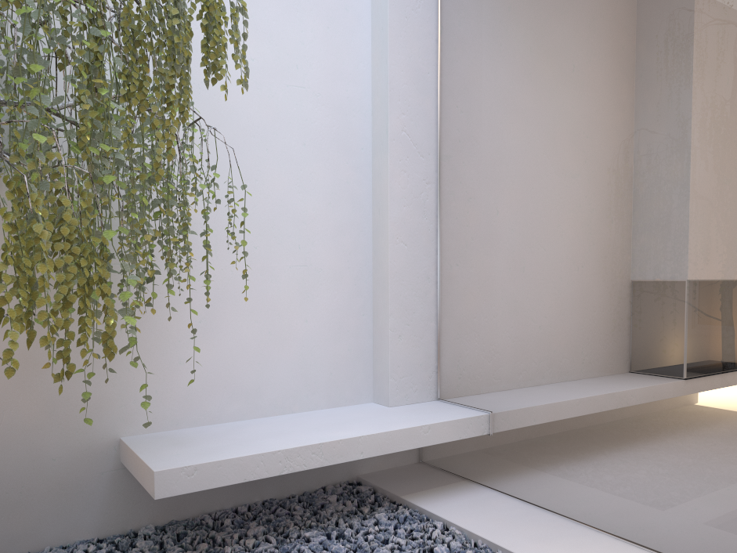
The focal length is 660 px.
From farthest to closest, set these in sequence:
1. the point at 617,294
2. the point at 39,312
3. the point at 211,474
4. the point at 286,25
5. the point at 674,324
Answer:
the point at 286,25 > the point at 211,474 > the point at 617,294 > the point at 674,324 > the point at 39,312

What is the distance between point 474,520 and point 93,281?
1776 millimetres

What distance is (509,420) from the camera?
3.07m

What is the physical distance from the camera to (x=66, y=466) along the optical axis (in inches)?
123

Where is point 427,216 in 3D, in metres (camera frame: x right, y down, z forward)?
(0.30, -0.32, 3.64)

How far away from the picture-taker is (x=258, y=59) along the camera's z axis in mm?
3465

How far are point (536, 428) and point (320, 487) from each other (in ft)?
4.13

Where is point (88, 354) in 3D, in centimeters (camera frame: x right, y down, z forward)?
(-111, 33, 315)

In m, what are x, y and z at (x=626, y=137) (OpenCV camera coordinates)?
(0.96, -0.55, 2.43)

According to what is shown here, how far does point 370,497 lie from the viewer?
3.34 metres

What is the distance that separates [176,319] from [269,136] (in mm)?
955

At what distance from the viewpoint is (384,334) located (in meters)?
3.58

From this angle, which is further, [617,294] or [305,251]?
[305,251]

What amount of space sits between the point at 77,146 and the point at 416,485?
84.4 inches

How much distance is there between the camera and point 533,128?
294 cm

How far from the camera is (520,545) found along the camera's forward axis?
2476 mm

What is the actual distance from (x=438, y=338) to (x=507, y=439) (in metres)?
0.77

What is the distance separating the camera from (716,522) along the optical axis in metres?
2.01

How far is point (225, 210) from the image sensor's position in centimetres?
339

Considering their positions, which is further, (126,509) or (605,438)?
(126,509)

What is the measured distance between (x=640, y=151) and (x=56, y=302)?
1.86m

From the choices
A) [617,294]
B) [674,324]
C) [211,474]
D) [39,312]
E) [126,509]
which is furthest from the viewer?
[126,509]

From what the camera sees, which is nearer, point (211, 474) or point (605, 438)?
point (605, 438)
